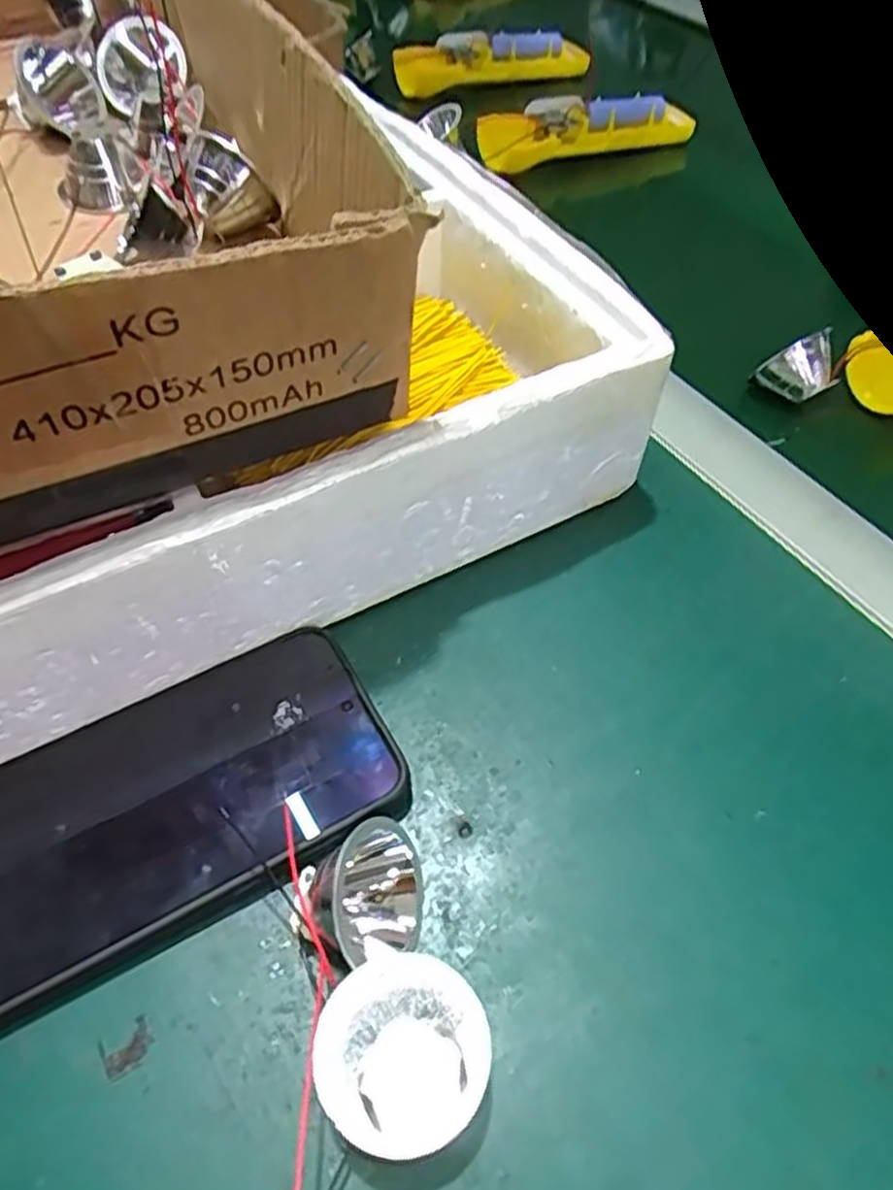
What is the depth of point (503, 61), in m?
0.619
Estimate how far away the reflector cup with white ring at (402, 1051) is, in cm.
21.2
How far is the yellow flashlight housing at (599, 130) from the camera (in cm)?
55.7
